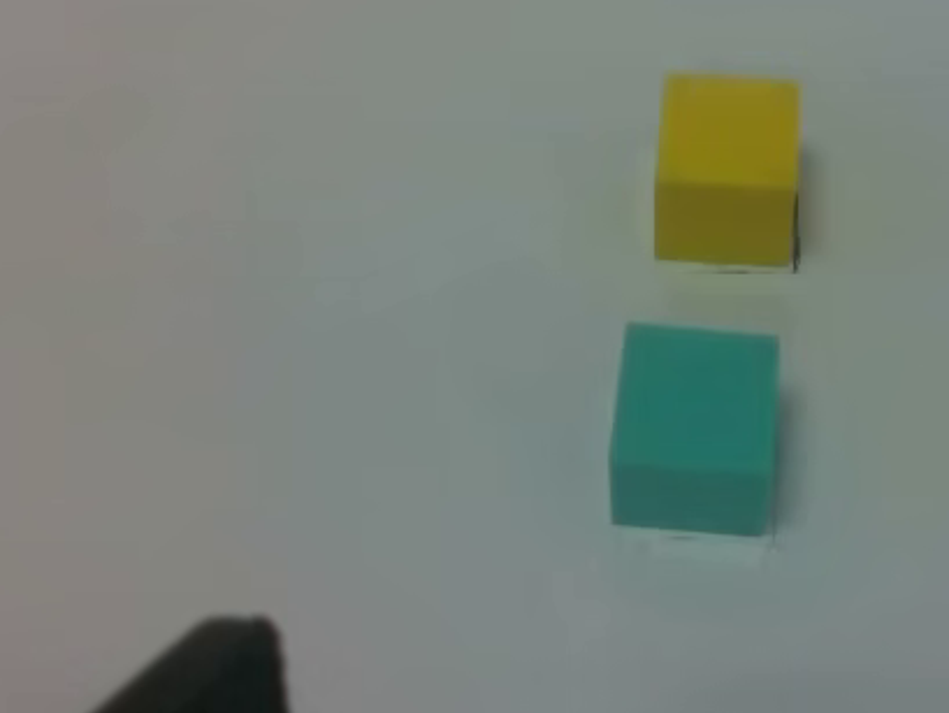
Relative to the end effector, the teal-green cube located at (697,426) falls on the right.
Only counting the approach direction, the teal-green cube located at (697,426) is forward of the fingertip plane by 22 cm.
